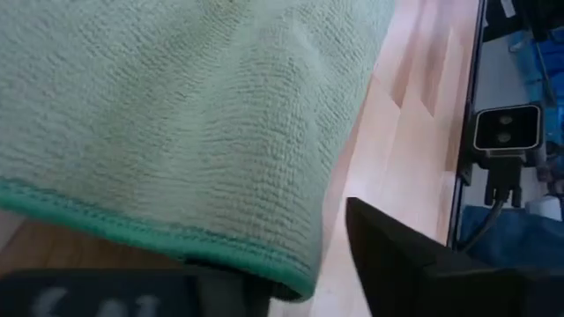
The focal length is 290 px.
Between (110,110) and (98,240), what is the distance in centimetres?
3.7

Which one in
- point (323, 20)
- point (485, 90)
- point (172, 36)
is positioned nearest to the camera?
point (172, 36)

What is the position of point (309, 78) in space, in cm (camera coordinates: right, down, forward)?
(0.9, -3.0, 10.3)

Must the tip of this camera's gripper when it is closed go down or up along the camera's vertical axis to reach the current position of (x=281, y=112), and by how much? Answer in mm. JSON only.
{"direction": "up", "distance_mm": 35}

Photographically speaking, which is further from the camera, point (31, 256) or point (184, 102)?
point (184, 102)

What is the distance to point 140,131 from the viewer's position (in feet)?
0.284

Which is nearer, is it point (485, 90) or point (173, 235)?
point (173, 235)

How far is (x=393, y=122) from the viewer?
7.12 inches

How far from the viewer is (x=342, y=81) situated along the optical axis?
0.121 meters

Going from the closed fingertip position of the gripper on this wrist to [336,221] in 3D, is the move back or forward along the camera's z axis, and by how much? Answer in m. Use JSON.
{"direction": "forward", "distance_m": 0.029}

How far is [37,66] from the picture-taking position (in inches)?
2.78

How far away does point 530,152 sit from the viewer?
21.8 cm

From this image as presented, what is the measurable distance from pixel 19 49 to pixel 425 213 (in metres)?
0.221

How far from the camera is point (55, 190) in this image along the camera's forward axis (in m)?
0.072

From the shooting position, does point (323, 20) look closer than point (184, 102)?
No

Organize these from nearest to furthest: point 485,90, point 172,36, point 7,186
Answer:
point 7,186, point 172,36, point 485,90

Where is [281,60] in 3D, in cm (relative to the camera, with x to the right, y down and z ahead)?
(-0.1, -3.5, 9.8)

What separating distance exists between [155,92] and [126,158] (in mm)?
23

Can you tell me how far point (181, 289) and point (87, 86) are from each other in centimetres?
7.0

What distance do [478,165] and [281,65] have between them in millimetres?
226

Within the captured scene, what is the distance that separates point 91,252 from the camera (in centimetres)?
7.7

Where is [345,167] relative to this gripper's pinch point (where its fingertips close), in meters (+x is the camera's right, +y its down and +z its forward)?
(0.021, -0.016, 0.036)

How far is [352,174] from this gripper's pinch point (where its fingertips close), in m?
0.048

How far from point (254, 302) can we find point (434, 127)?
8.25 inches

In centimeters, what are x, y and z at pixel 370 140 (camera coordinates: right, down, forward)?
(4.9, -1.2, 16.2)

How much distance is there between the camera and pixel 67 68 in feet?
0.246

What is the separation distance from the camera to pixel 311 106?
10.1 cm
